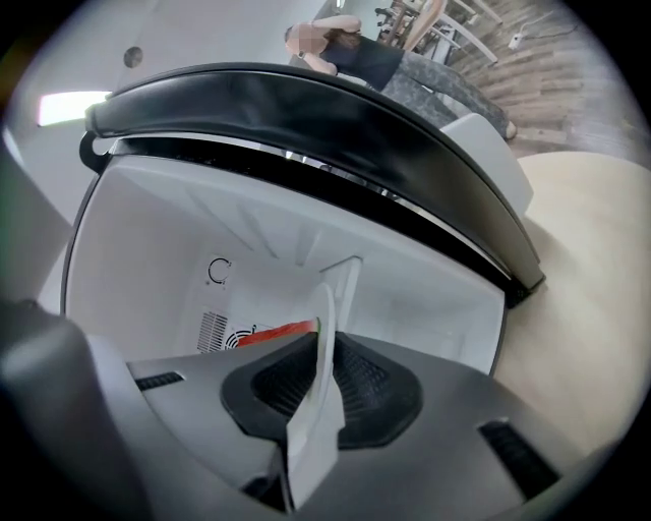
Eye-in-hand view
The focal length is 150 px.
Which one's nearer, the point at (x=299, y=241) or the point at (x=210, y=186)? The point at (x=210, y=186)
Find the depth of the point at (x=271, y=128). Use mm. 53 millimeters
Tell me how far into the scene the point at (x=359, y=153) sits, measured from the camera. Use mm. 59 millimeters
From the point at (x=210, y=186), how far is the point at (x=302, y=152)? Use mm. 58 millimeters
What distance separates the point at (x=271, y=128) from the point at (x=195, y=231)? Use mm. 248 millimeters
How far away does the point at (x=439, y=157) sit from the point where this was shot? Use mm. 54 millimeters
From the camera's point of view, which is nearer: the point at (x=302, y=152) or the point at (x=195, y=231)? The point at (x=302, y=152)
From the point at (x=359, y=153), how far is the point at (x=299, y=241)? Use mm. 88 millimeters
